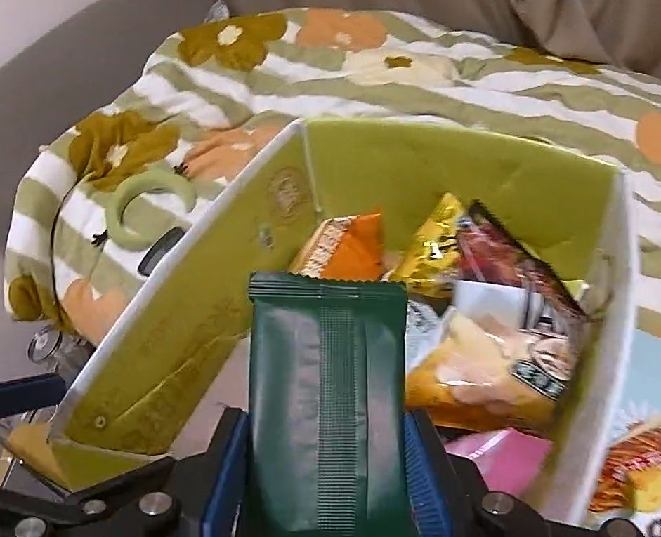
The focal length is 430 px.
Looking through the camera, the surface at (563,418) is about 192 mm away.
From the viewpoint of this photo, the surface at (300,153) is 346 mm away.
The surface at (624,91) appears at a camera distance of 737 mm.
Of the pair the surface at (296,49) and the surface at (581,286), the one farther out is the surface at (296,49).
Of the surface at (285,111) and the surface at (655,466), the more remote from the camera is the surface at (285,111).
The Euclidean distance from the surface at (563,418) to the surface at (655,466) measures 63 mm.
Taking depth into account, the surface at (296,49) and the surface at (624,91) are 812 mm apart.
